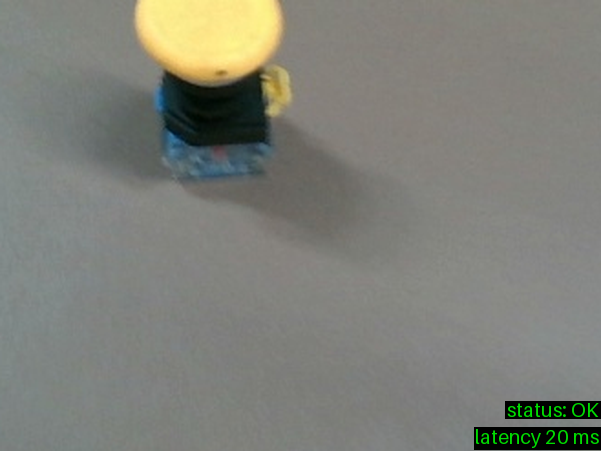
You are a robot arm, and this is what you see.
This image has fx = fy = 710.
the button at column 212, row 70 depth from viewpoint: 0.185 m
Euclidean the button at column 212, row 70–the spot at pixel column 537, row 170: 0.143 m
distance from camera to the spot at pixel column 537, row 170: 0.269 m
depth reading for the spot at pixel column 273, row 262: 0.248 m
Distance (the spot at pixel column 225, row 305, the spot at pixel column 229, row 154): 0.051 m
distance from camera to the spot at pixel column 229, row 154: 0.235 m
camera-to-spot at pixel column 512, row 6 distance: 0.295 m
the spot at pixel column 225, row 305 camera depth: 0.241 m
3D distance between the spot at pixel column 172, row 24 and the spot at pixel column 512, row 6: 0.170 m
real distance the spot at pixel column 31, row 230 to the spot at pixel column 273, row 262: 0.080 m
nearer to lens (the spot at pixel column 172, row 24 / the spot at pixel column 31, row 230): the spot at pixel column 172, row 24
